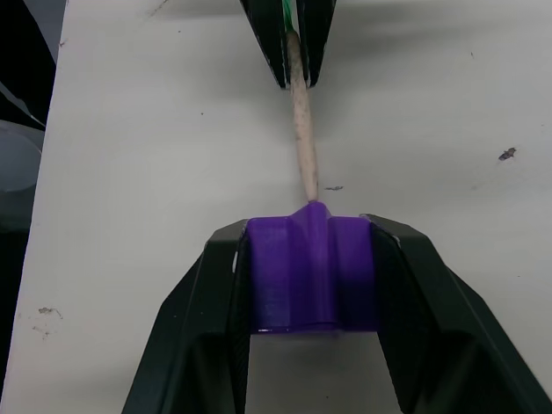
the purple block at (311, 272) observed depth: 78 mm
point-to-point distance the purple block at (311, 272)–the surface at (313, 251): 5 mm
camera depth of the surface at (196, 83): 137 mm
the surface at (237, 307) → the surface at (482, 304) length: 45 mm
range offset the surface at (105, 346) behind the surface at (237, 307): 34 mm
